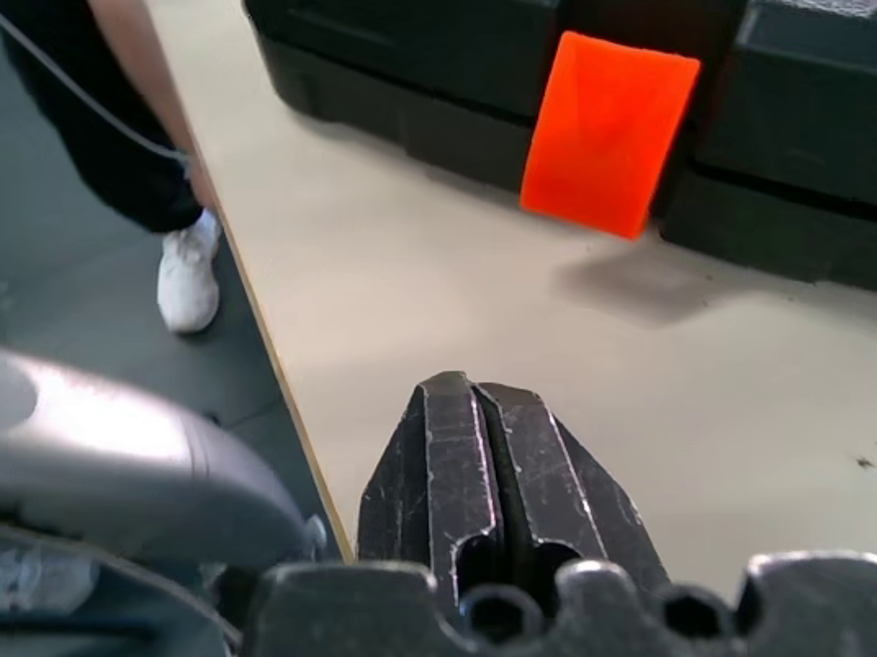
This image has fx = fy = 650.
Camera distance of the latch?
(1) 27 cm
(2) 51 cm
(3) 14 cm
3
I'm about to grab the latch. How wide is it? Round it.
3 cm.
